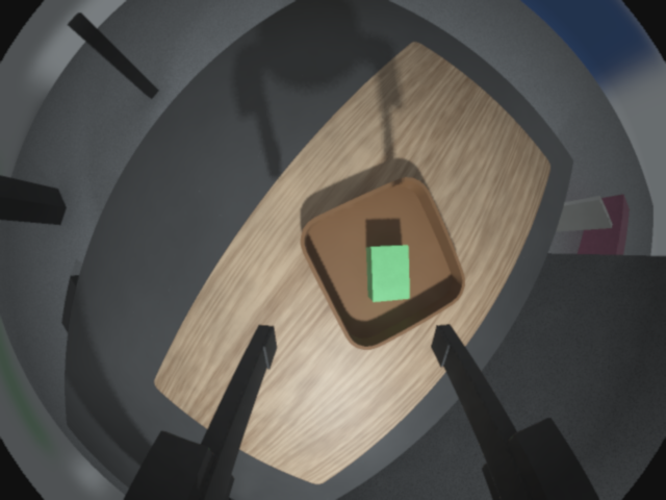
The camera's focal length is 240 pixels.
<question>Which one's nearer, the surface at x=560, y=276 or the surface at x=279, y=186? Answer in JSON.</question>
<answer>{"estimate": "surface at x=279, y=186"}</answer>
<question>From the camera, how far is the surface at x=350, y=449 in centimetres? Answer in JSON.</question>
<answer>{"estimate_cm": 23.6}</answer>
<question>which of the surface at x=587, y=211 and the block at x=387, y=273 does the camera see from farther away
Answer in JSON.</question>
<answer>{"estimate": "surface at x=587, y=211"}</answer>
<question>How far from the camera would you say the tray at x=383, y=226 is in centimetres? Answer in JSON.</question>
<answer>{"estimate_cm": 23.2}</answer>
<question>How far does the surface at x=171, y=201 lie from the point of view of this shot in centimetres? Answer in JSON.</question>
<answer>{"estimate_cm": 22.7}</answer>
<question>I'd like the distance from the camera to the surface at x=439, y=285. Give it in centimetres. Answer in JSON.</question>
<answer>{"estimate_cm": 23.5}</answer>
